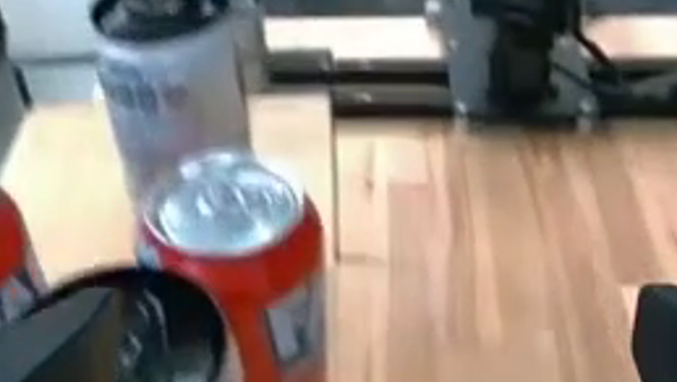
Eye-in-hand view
Judge whether the point at column 437, row 126 lies more than 54 cm away from the camera.
Yes.
Which is further into the scene, the point at column 427, row 283 or the point at column 605, row 79?
The point at column 605, row 79.
Depth-wise, the point at column 534, row 247 or the point at column 320, row 132: which comes first?
The point at column 320, row 132.
Distance from camera to the point at column 30, row 328: does it exceed 5 cm?
Yes.
